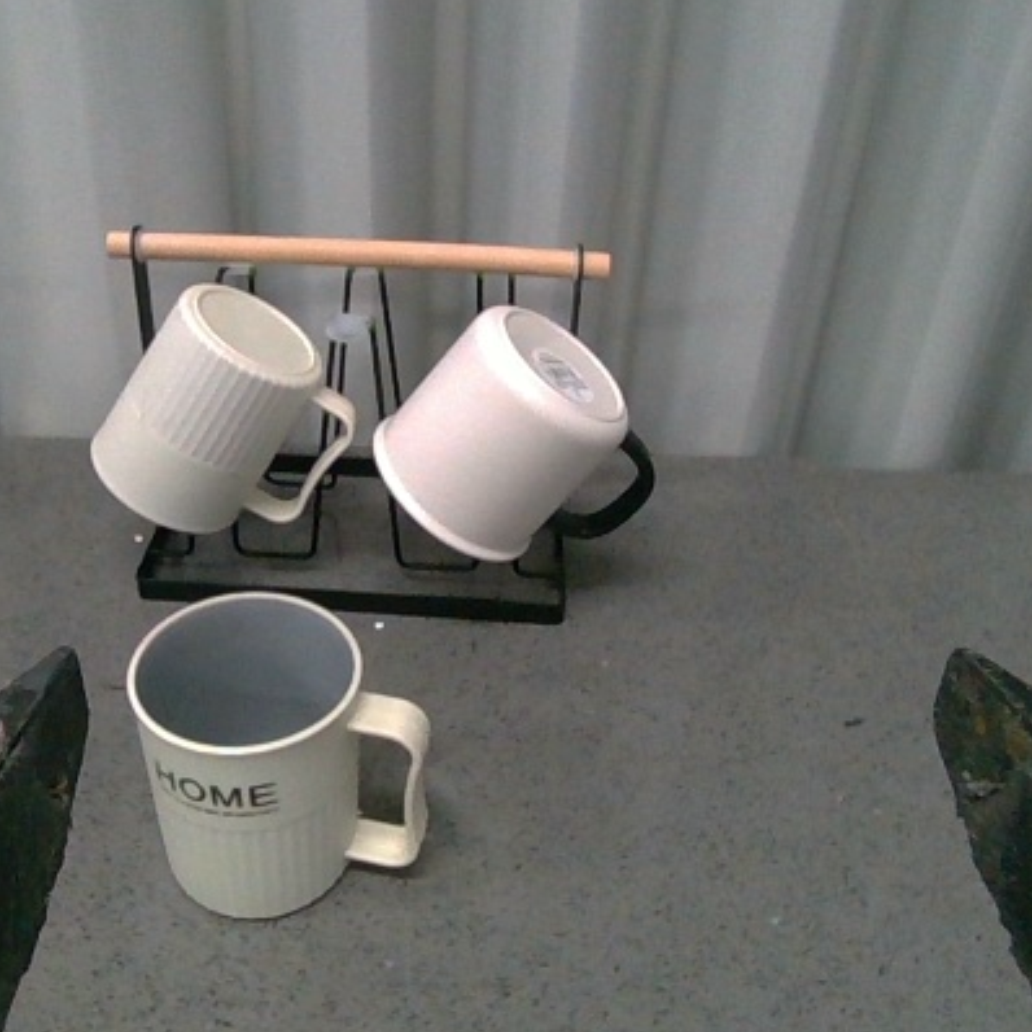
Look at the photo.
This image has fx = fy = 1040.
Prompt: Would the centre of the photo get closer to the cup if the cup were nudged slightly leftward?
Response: no

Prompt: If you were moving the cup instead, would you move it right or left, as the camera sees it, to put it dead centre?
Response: right

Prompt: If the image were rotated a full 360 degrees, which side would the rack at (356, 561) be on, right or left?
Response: left

